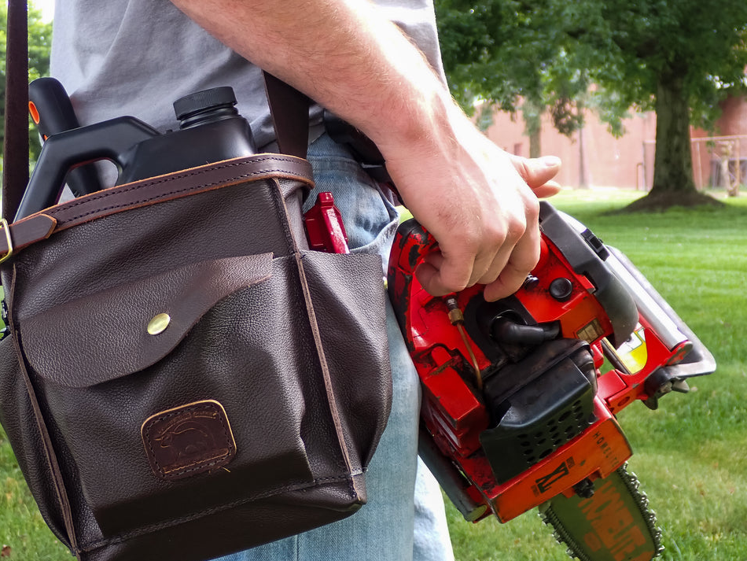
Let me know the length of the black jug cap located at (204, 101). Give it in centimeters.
4.8
